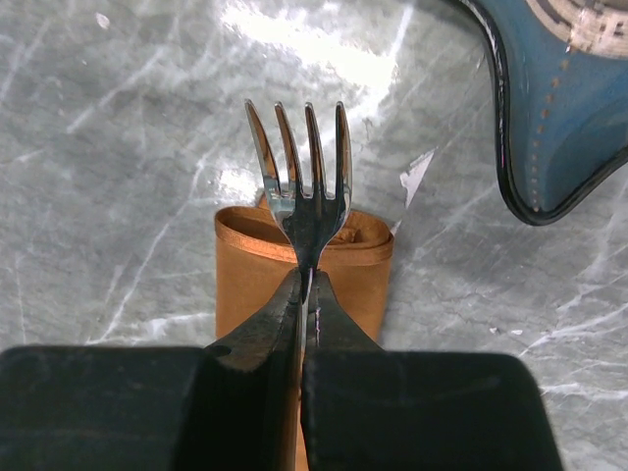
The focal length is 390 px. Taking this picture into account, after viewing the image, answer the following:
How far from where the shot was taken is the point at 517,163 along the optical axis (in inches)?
5.39

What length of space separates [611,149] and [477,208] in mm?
60

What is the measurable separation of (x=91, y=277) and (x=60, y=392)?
258 millimetres

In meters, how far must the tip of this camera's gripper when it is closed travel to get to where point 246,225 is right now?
0.046

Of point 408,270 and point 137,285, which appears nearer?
point 408,270

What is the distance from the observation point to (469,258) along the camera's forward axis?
19.0 centimetres

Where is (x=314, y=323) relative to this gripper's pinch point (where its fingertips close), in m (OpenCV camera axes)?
(0.004, 0.003, -0.056)

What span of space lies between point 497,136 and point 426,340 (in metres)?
0.119

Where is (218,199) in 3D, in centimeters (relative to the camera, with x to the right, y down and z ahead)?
(-5.7, -1.9, 21.3)

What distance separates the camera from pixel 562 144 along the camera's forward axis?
0.456 feet

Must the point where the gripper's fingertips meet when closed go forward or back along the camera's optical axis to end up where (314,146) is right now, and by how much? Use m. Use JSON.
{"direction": "back", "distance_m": 0.021}

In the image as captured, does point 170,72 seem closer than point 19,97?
Yes

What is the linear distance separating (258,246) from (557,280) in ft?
0.468

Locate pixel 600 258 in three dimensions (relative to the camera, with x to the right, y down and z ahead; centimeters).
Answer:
(12.9, 1.2, 17.6)

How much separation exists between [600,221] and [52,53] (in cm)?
28.9

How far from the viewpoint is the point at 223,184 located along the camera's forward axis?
20.9cm

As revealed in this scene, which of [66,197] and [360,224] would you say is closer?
[360,224]

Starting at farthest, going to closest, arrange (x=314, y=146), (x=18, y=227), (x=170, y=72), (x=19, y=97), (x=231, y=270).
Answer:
(x=18, y=227) > (x=19, y=97) > (x=170, y=72) > (x=231, y=270) > (x=314, y=146)

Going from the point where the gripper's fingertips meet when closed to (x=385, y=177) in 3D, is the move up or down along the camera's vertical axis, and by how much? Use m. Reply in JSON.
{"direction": "up", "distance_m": 0.046}

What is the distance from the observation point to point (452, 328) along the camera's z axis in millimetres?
204

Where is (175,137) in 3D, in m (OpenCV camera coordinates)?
(-0.079, -0.051, 0.207)

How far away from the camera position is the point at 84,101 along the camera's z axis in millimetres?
213

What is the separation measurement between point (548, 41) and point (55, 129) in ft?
0.835

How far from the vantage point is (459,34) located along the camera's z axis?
0.528ft

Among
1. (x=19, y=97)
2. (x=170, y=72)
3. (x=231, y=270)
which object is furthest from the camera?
(x=19, y=97)

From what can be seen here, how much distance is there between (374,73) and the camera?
0.570ft

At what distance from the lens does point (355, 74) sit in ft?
0.576
